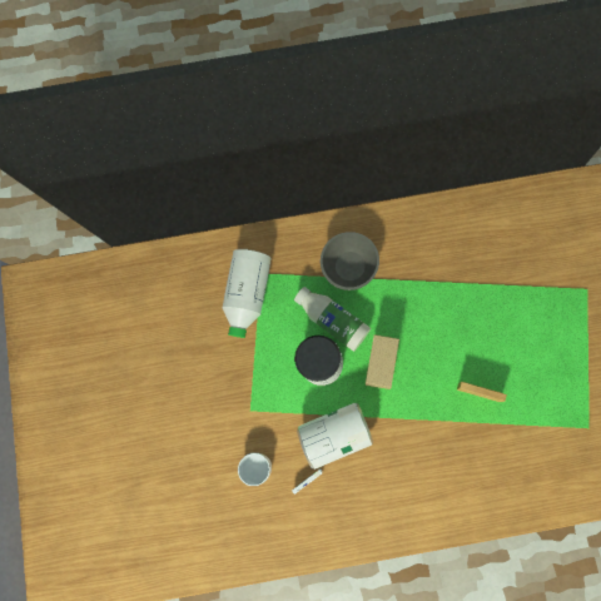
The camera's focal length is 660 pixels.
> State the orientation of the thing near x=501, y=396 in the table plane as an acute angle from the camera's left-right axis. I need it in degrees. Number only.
17
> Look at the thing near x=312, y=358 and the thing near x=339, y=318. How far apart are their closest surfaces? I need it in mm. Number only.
12
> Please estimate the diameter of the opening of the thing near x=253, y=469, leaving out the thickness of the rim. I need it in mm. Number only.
50
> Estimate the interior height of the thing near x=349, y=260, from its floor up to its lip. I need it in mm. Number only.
41
